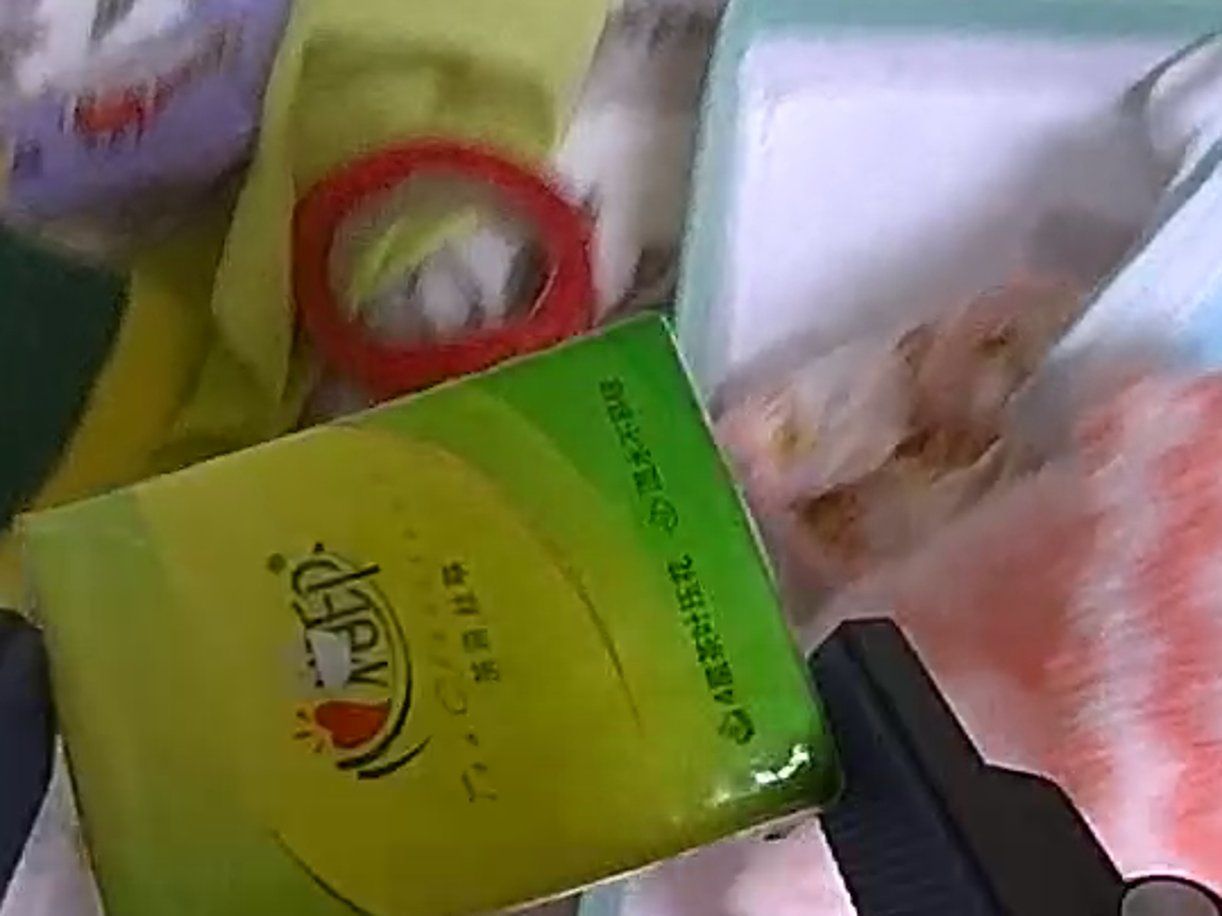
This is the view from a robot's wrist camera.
- From this photo, how wide is the green tissue pack at <445, 656>?
- 6.1 cm
- Estimate the distance between the camera and the green tissue pack at <445, 656>.
- 11.1 cm
